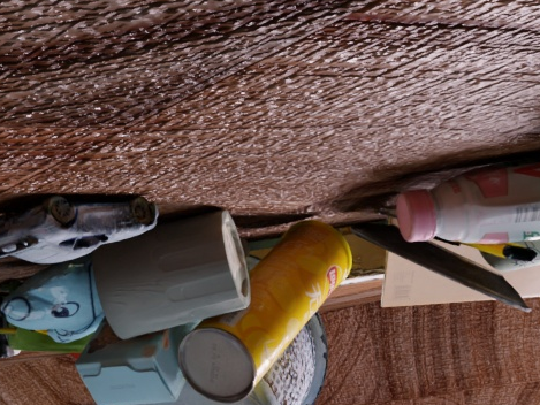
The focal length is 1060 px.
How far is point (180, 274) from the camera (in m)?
0.80
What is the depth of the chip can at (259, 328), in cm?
90.9
